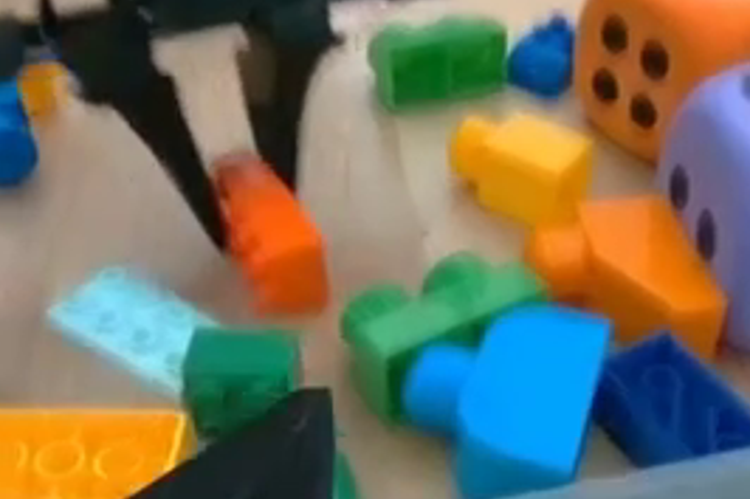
Query: Using the usual image convention with the origin at the top-left corner, which has a smaller row index: the green block @ [438, 60] or the orange block @ [274, 238]?
Result: the green block
Query: If a loop walks image rows from top to bottom, which of the orange block @ [274, 238] or the green block @ [438, 60] does it hit first?
Result: the green block
Query: Reading the scene left to right like a line of text, which comes first, the orange block @ [274, 238] or the green block @ [438, 60]?
Result: the orange block
